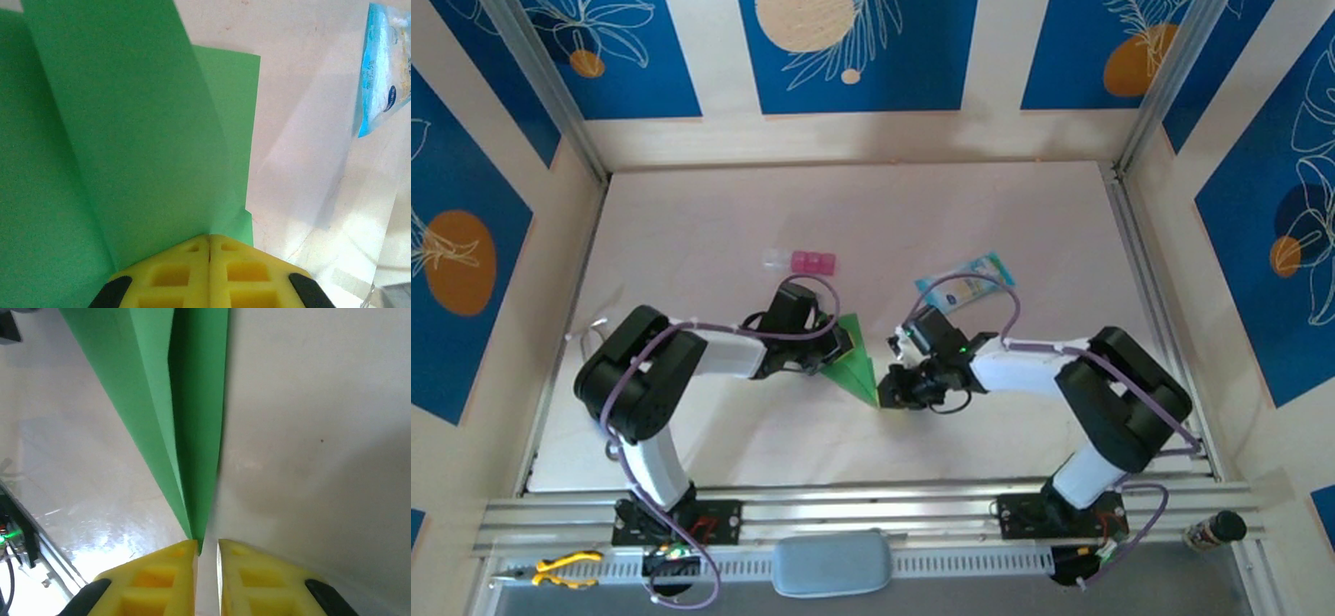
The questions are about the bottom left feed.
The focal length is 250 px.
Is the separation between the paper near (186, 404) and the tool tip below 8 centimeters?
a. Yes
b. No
a. Yes
